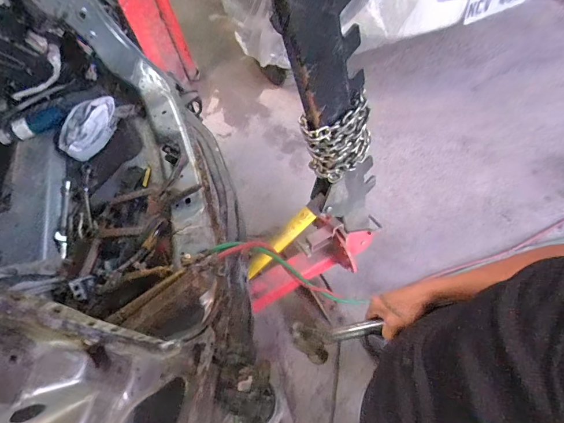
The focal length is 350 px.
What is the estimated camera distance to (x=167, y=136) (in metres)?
1.024

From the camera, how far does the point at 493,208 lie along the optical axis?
1.685 meters

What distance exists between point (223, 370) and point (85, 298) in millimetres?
361

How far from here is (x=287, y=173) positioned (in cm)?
193.8

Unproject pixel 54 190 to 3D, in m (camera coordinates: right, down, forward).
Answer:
(-0.700, -0.065, 1.065)

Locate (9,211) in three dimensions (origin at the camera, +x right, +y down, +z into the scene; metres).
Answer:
(-0.787, -0.001, 1.000)

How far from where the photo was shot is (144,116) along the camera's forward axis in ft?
3.663

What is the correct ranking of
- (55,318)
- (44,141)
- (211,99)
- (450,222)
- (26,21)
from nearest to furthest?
(55,318) → (26,21) → (44,141) → (450,222) → (211,99)

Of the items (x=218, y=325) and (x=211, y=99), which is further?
(x=211, y=99)

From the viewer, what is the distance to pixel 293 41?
2.372ft

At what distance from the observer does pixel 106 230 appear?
91.9 centimetres

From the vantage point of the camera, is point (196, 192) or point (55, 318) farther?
point (196, 192)

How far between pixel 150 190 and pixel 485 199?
158.1 cm

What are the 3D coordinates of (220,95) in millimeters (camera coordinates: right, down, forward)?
(-412, -776, 2320)

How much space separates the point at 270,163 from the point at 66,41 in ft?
3.516

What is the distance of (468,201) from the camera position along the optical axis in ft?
5.679

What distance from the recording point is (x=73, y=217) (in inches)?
39.71

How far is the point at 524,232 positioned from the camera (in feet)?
5.250

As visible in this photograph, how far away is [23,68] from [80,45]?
0.206 metres

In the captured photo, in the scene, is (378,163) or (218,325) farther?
(378,163)

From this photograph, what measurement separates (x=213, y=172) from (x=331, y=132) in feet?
1.203

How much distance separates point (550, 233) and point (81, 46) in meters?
2.097

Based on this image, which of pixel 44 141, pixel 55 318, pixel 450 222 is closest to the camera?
pixel 55 318
